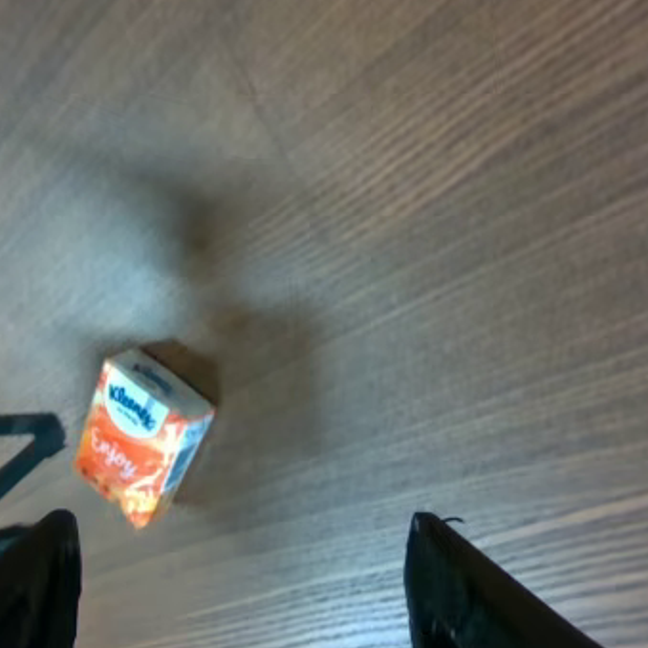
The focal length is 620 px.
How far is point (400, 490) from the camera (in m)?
0.251
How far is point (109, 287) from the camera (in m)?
0.311
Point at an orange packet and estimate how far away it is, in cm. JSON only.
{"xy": [148, 419], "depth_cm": 28.2}
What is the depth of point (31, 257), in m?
0.338
